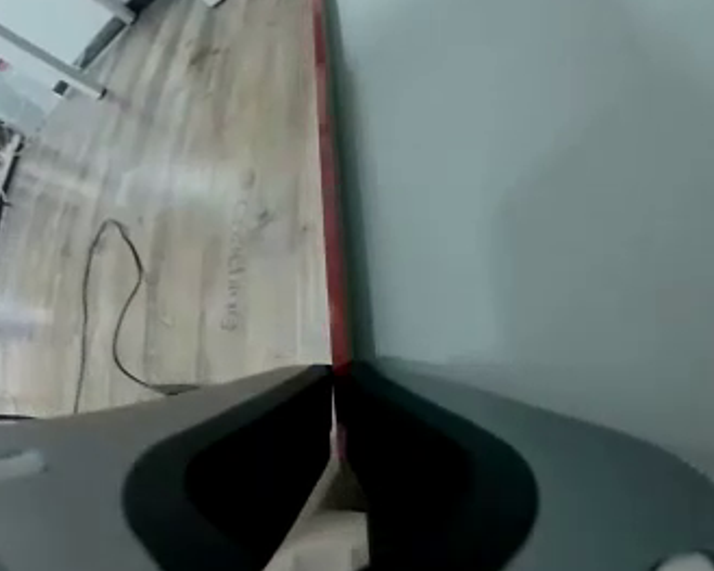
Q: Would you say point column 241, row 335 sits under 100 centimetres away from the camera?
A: yes
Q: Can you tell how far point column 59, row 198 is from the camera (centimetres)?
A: 96.7 centimetres
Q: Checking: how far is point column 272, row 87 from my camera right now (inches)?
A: 20.1 inches
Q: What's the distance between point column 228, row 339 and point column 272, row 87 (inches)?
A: 17.4 inches
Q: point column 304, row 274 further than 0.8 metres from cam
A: no
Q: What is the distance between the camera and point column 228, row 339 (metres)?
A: 0.481 metres
